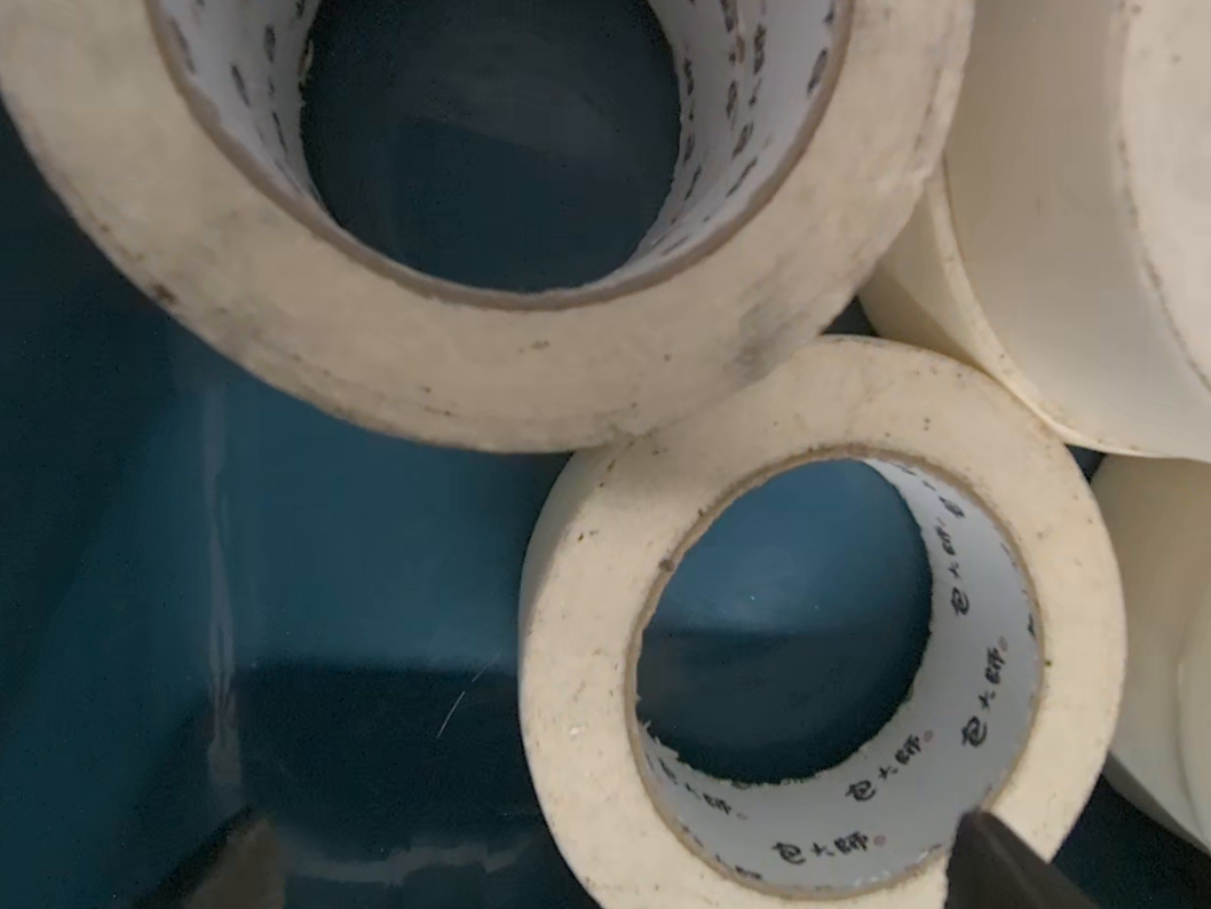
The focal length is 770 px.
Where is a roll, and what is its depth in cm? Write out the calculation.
Pixel: (782, 887)
Edge pixels: (543, 807), (1106, 540)
Size in the image = √((1106 - 543)² + (807 - 540)²) = 623 px
Actual size ≈ 11.7 cm
Distance from the camera = focal length · actual size / size in the image = 770 · 11.7 / 623 = 14.5 cm
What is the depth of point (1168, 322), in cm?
10.5
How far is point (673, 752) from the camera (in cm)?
17.5
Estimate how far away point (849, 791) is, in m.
0.172
